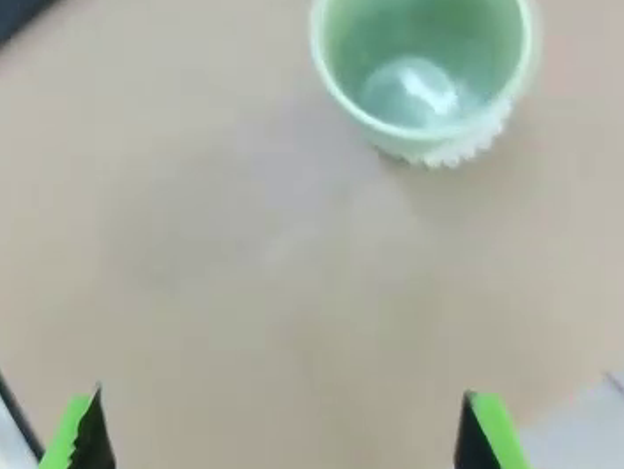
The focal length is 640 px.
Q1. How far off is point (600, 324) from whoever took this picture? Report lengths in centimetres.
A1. Looks like 38.2 centimetres.

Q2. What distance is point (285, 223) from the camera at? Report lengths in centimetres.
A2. Somewhere near 40.6 centimetres.

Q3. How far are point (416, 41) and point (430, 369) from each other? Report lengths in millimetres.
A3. Roughly 202 millimetres in a straight line.

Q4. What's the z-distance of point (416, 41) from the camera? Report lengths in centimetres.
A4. 36.6 centimetres.

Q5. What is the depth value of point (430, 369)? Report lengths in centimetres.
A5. Its depth is about 39.6 centimetres.

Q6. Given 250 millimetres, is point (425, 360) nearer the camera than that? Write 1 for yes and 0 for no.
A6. 0

